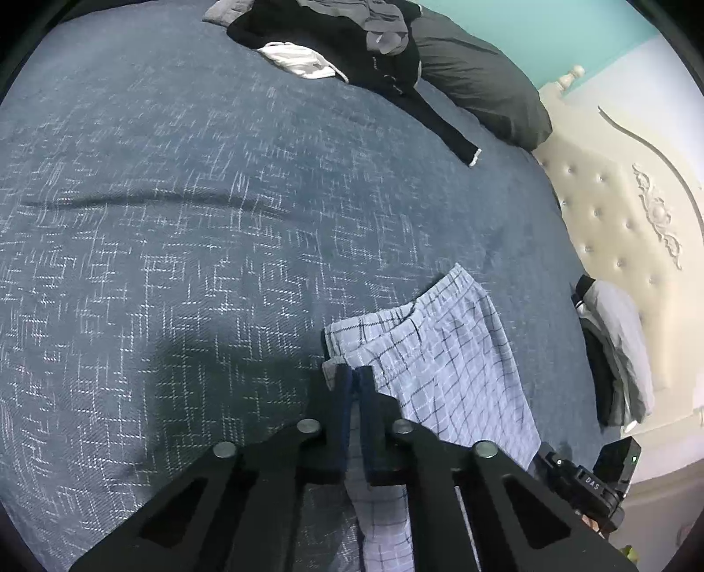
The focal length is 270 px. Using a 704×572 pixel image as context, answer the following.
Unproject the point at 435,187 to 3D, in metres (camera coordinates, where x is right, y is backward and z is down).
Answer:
(0.100, -0.303, -0.138)

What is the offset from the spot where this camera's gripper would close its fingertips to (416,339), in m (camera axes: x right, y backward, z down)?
(0.042, -0.047, -0.008)

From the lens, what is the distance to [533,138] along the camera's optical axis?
683mm

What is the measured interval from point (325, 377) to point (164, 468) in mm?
96

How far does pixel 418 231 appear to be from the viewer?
241 millimetres

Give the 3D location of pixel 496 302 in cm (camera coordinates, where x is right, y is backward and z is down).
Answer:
(16.2, -28.0, 0.4)

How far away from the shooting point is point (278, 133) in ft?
0.633

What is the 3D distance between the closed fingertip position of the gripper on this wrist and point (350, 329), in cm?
3.2

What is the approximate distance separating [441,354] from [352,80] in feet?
1.315

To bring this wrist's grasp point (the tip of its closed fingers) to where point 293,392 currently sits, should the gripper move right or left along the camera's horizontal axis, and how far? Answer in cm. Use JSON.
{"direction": "left", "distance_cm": 3.1}

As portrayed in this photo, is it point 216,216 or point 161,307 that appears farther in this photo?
point 216,216

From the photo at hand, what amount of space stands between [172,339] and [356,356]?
0.096 metres

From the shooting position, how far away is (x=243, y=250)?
0.465 ft

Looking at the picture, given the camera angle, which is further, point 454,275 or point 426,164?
point 426,164

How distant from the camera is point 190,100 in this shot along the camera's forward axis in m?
0.152

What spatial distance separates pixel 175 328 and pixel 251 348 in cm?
3.9

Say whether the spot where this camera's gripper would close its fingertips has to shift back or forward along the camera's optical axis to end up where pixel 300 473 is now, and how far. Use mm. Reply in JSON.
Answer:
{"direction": "back", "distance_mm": 71}

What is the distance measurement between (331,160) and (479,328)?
196mm

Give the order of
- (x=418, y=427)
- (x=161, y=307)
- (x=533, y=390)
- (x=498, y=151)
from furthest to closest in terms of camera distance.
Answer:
(x=498, y=151) → (x=533, y=390) → (x=161, y=307) → (x=418, y=427)

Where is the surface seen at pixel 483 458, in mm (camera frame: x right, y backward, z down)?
(36, -60, 45)

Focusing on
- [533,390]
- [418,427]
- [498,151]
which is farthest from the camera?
[498,151]

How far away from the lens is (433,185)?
30.3 cm

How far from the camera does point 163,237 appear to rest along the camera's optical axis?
0.381ft

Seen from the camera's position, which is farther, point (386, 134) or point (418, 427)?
point (386, 134)

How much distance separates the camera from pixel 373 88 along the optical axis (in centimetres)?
34.3

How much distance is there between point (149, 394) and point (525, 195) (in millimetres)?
817

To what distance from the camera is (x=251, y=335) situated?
0.128 meters
